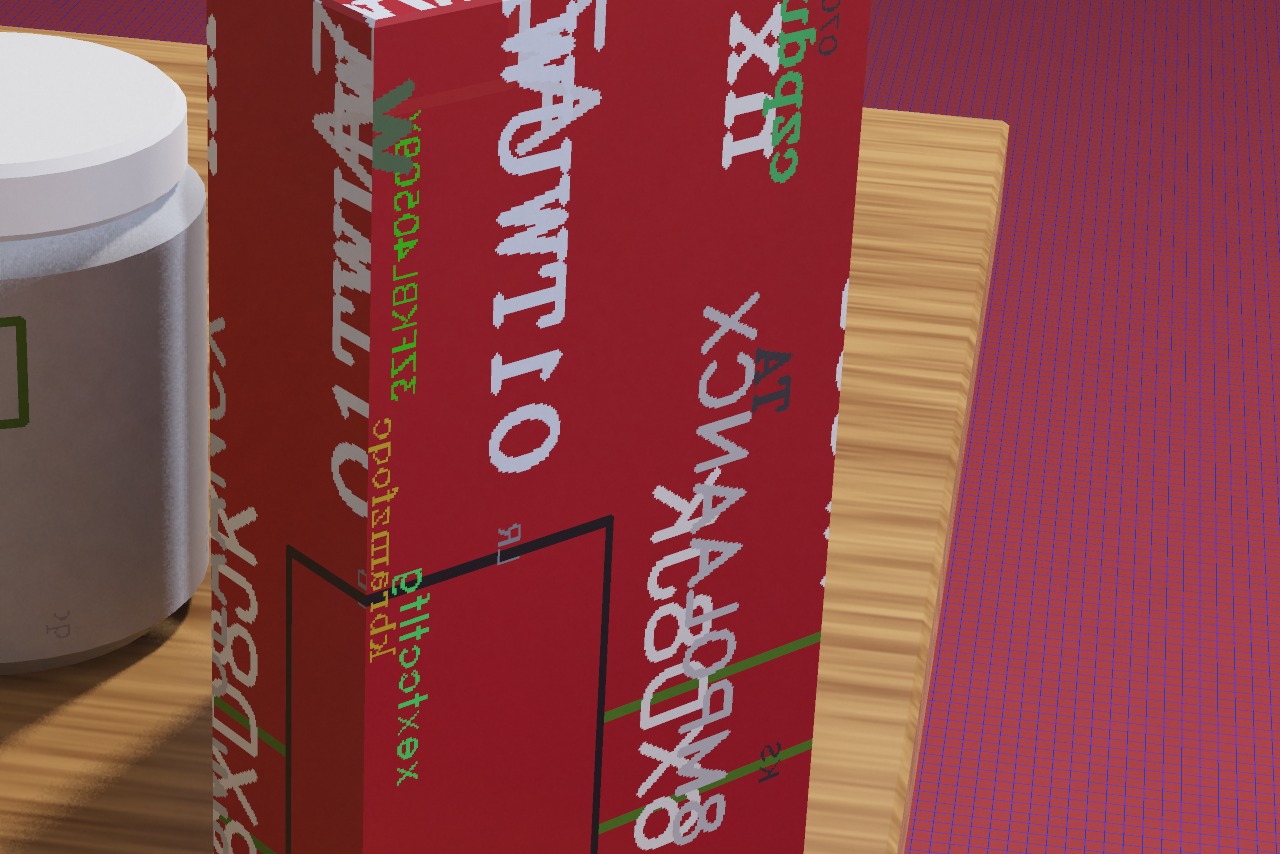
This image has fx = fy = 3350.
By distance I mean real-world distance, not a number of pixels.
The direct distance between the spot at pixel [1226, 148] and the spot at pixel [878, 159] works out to 266 centimetres.
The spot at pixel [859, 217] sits 88 centimetres from the camera.
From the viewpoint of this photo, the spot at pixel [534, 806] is 51 centimetres away.
